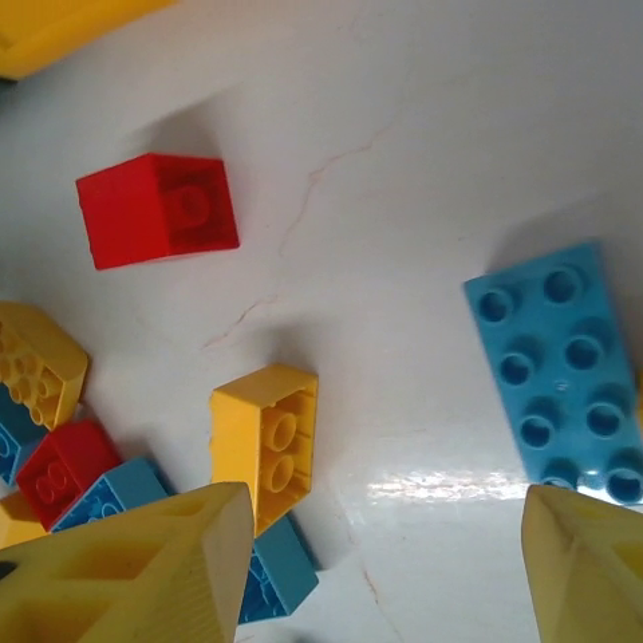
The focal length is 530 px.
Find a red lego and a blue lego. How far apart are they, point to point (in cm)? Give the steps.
Red lego: pixel (158, 206), depth ≈ 15.9 cm
Blue lego: pixel (541, 311), depth ≈ 12.3 cm
Difference across the image ≈ 11.0 cm
Depth difference = 15.9 - 12.3 = 3.6 cm
Straight-line distance = sqrt(difference across the image^2 + depth difference^2) = sqrt(11.0^2 + 3.6^2) = 11.6 cm
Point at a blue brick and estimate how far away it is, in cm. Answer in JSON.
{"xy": [280, 582], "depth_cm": 18.4}
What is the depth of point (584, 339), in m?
0.118
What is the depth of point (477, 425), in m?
0.159
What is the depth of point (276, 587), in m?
0.182
